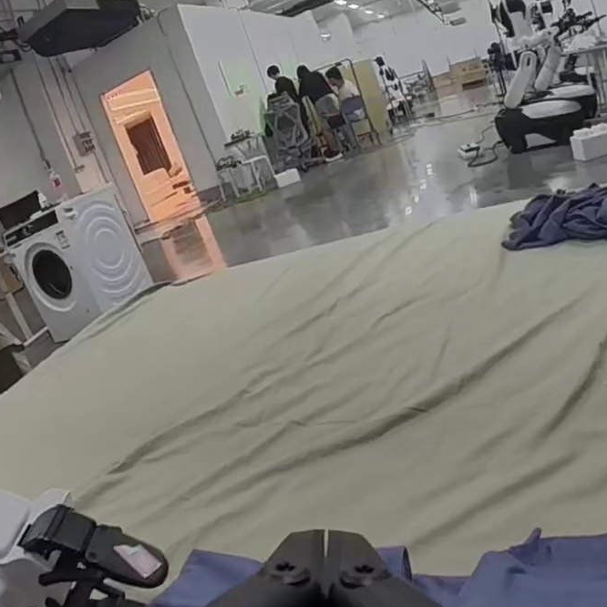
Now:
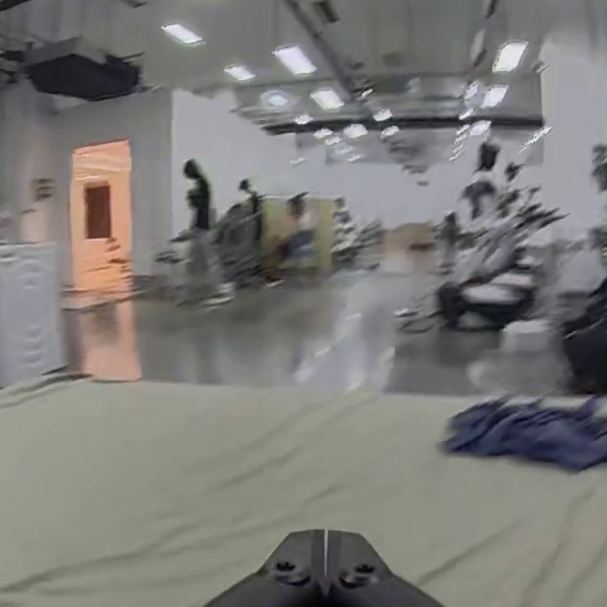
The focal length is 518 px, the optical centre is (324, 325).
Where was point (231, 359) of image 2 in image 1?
[312, 238]
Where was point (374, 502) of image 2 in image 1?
[441, 307]
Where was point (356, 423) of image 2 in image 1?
[420, 246]
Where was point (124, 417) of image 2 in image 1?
[204, 305]
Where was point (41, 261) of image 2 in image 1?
[103, 204]
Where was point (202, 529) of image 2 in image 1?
[283, 370]
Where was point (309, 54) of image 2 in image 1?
out of view
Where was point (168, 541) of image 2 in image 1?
[252, 389]
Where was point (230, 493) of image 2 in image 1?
[306, 334]
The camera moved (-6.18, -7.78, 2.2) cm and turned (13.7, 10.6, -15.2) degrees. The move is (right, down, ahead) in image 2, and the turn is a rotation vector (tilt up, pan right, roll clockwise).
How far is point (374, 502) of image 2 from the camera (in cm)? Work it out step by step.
In image 1: (441, 307)
Lens distortion: too large to triangulate
Depth ≈ 72.9 cm
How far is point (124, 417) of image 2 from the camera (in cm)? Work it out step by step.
In image 1: (204, 305)
Lens distortion: too large to triangulate
Depth ≈ 107.7 cm
